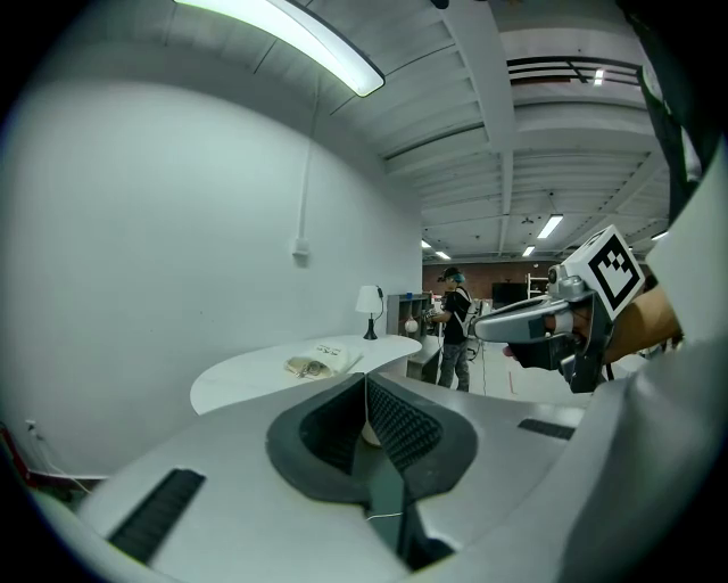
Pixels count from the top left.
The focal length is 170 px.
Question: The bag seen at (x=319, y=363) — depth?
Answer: Approx. 61.8 centimeters.

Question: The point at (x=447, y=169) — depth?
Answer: Approx. 174.3 centimeters.

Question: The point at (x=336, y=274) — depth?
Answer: Approx. 121.4 centimeters.

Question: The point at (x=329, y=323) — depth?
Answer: Approx. 117.6 centimeters.

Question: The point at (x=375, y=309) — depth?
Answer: Approx. 104.3 centimeters.

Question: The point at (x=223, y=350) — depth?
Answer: Approx. 67.3 centimeters.

